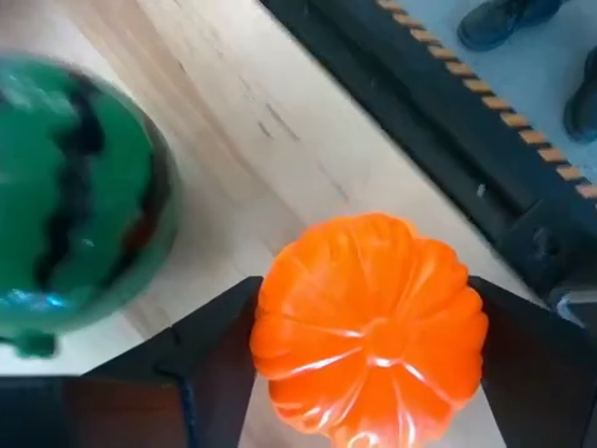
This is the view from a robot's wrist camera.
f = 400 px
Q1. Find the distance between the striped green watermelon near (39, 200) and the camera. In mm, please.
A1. 72 mm

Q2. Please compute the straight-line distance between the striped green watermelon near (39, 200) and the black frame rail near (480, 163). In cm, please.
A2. 10.7 cm

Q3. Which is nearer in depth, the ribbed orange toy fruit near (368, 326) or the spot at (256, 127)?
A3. the ribbed orange toy fruit near (368, 326)

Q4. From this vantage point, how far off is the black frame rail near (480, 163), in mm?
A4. 114 mm

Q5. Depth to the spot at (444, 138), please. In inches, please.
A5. 4.6 in

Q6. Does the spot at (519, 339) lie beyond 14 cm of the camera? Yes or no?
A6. no

